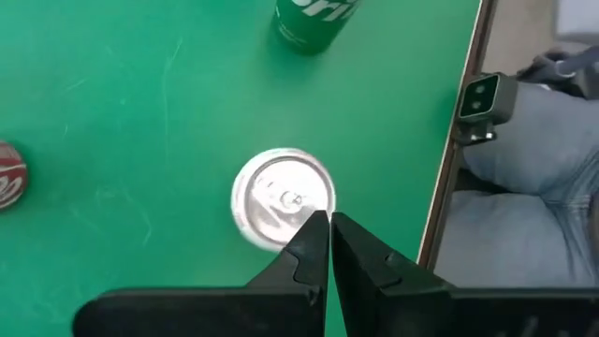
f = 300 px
[request] What direction, left or right, puts the gripper in line with the red canned beverage seen at (13, 168)? Return JSON.
[reply] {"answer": "left"}
[request] distance camera the red canned beverage seen at (13, 168)
Give it in m. Return JSON.
[reply] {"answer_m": 0.231}
